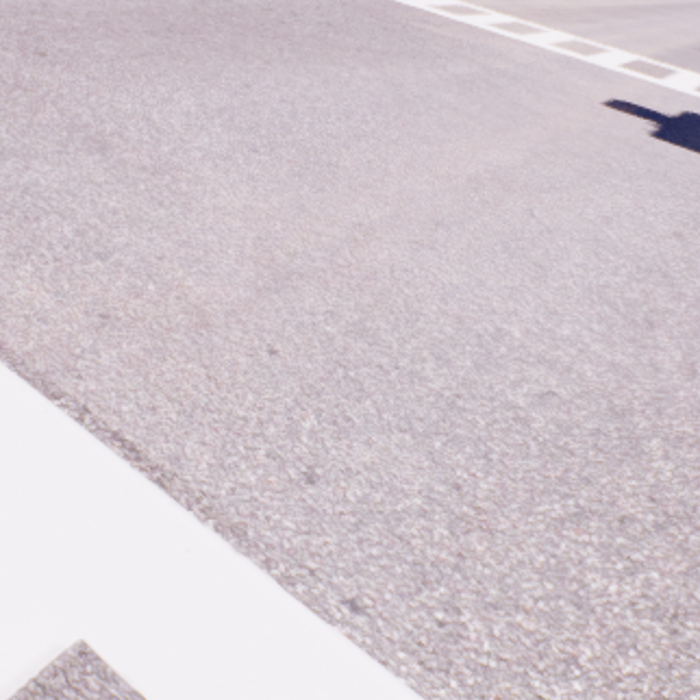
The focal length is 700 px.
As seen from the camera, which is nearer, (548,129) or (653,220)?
(653,220)

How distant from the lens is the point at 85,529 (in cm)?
233

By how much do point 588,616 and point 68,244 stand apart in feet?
9.73

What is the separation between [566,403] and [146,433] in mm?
1977

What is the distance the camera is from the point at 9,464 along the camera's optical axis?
246 cm

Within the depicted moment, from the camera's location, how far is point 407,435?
9.90 feet

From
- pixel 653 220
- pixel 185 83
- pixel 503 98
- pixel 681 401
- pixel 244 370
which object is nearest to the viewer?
pixel 244 370

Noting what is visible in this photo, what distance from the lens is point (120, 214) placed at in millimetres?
4032

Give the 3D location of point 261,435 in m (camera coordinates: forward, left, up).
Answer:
(2.83, 0.35, -0.32)

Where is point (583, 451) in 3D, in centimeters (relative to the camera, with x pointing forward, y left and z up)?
(319, -104, -43)

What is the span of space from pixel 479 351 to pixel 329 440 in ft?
3.74

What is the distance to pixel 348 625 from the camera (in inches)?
89.2

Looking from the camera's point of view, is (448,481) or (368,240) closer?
(448,481)

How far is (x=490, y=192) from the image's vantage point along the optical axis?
18.4ft

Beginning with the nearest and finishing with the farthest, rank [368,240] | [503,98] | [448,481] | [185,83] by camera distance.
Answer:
1. [448,481]
2. [368,240]
3. [185,83]
4. [503,98]

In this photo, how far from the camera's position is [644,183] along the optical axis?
6701 mm

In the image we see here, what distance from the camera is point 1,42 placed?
616 centimetres

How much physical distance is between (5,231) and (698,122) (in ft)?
31.2

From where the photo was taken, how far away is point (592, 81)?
10.6m

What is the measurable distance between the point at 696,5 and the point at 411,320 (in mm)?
40116

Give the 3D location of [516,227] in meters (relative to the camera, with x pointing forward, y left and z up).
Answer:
(5.12, -1.24, 0.94)

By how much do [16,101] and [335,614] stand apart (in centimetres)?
464
